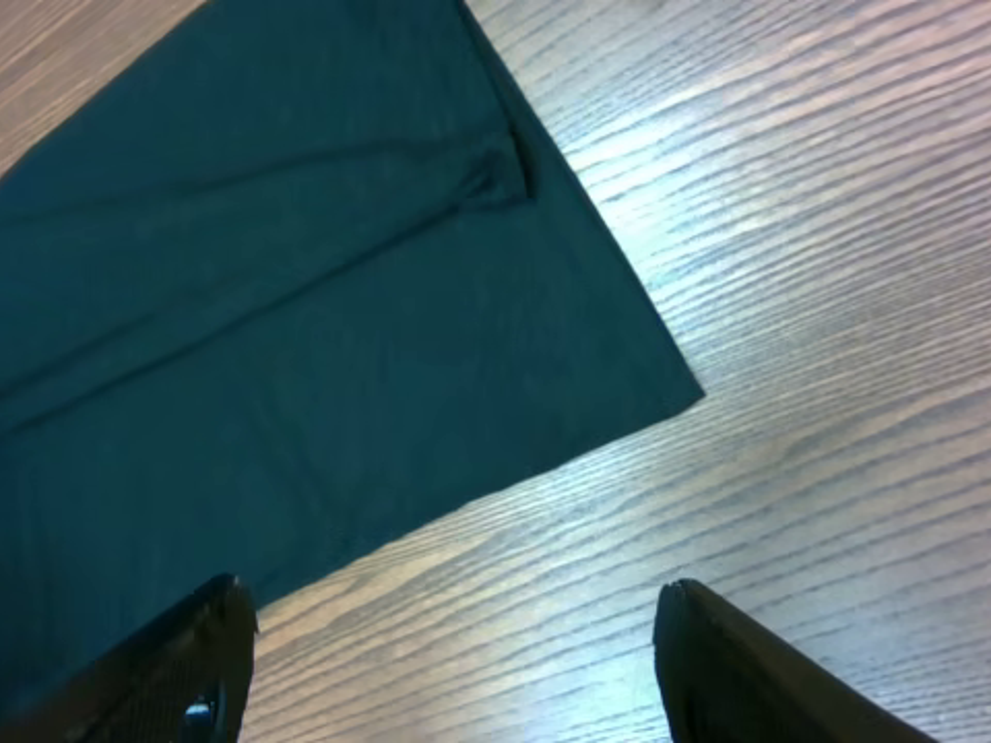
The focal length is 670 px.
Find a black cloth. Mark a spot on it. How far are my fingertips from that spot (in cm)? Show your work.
Where the fingertips would meet: pixel (451, 614), depth: about 9.5 cm
Black cloth: pixel (277, 320), depth: about 37.3 cm
Forward = object depth - fingertip depth = 37.3 - 9.5 = 27.8 cm
Right of the fingertips: about -9.7 cm
Down from the fingertips: about -6.1 cm
Straight-line distance = sqrt(forward^2 + right^2 + down^2) = sqrt(27.8^2 + (-9.7)^2 + (-6.1)^2) = 30.1 cm
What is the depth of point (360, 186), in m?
0.35
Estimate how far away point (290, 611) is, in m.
0.38
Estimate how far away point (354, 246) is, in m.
0.36
